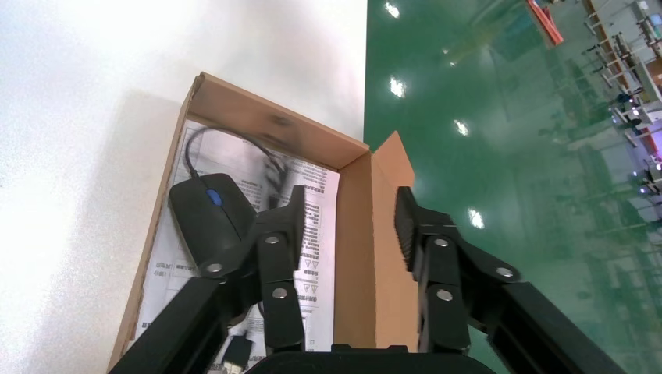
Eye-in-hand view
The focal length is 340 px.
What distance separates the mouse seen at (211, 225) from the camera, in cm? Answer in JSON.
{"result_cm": 24.8}

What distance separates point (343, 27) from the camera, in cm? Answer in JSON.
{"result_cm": 45.5}

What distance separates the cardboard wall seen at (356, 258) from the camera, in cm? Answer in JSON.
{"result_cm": 30.3}

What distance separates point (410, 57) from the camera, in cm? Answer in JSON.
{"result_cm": 204.6}

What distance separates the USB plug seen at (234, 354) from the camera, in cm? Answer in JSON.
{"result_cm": 24.9}

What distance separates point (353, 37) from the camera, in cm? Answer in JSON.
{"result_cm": 46.0}

